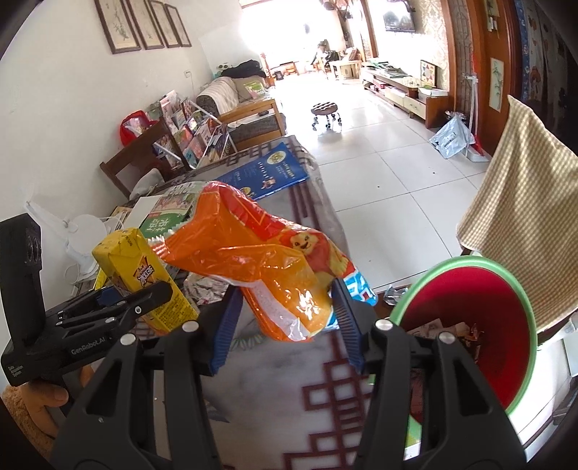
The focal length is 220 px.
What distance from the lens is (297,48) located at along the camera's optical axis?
12.971 ft

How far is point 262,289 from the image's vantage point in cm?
10.3

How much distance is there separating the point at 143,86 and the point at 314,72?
453.6 centimetres

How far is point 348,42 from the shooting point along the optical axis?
127.49 inches

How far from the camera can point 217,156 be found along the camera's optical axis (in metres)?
1.521

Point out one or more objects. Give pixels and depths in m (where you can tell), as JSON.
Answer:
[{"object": "bin", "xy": [481, 326]}, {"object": "snack wrapper", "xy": [267, 267], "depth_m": 0.104}]

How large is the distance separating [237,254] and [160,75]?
6.975ft

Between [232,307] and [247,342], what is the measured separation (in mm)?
249

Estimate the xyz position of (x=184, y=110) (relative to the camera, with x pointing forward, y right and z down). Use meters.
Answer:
(1.471, -0.826, -0.937)

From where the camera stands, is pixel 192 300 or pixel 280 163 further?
pixel 280 163

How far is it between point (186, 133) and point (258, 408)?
5.152 ft

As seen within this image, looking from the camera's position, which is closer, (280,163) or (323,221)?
(323,221)

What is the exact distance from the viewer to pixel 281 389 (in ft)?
0.784

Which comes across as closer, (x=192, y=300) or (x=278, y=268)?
(x=278, y=268)

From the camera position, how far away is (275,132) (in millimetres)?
2025

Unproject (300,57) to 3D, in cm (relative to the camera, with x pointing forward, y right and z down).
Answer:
(422.2, 30.5, -407.3)

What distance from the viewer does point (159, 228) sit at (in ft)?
1.790

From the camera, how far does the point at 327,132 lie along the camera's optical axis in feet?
7.438
